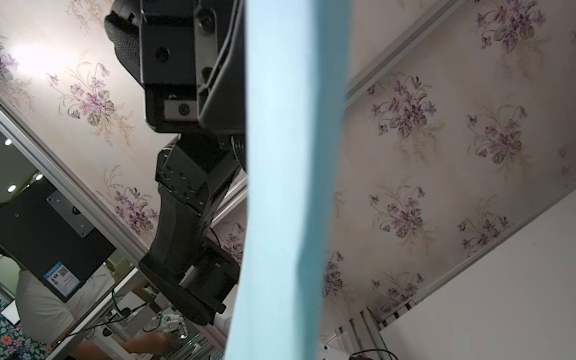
| the spot at (17, 86) distance to camera | 27 in |
| the spot at (355, 86) z distance from camera | 28 in |
| range to the spot at (77, 334) | 32 in |
| nearest to cam (the spot at (500, 194)|the spot at (93, 44)) | The spot at (93, 44) |
| the spot at (424, 177) observed depth | 31 in |
